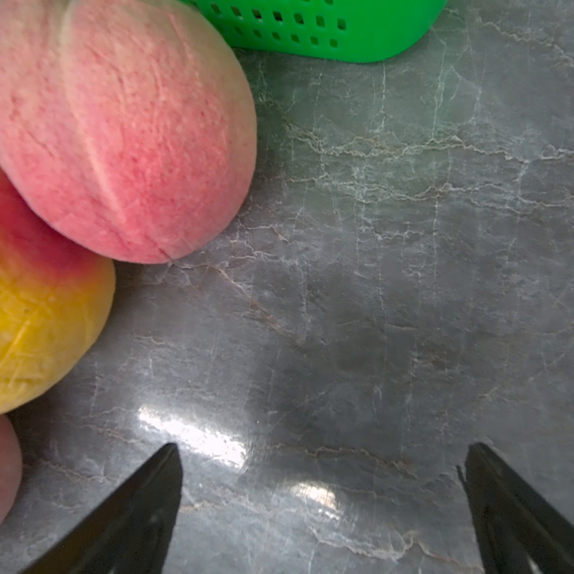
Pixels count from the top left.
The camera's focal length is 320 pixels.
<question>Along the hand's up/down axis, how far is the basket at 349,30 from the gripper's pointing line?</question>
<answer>up 4.4 inches</answer>
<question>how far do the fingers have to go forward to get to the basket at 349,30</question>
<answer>about 3.0 inches</answer>
